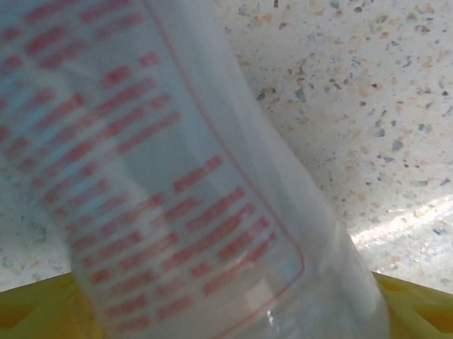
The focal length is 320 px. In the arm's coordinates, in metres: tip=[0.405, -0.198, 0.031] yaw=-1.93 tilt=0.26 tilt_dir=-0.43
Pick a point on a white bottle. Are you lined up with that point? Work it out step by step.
White bottle: at (99, 38)
Going straight down, the gripper lands at: (225, 286)
Gap right in the picture ≈ -0.035 m
Gap up in the picture ≈ 0.070 m
Picture right, in the arm's axes = (cos(yaw), sin(yaw)) = (cos(-1.93), sin(-1.93)) = (-0.352, -0.936)
Picture up, in the arm's axes = (-sin(yaw), cos(yaw)) = (0.936, -0.352)
Move = gap right × picture right + gap up × picture up = -0.035 × (-0.352, -0.936) + 0.070 × (0.936, -0.352) = (0.078, 0.008) m
Goal = tip + move = (0.405, -0.198) + (0.078, 0.008) = (0.483, -0.190) m
Length of the move = √(0.078² + 0.008²) = 0.078 m
Lined up (within 0.02 m)? 0.078 ≥ 0.02, so no
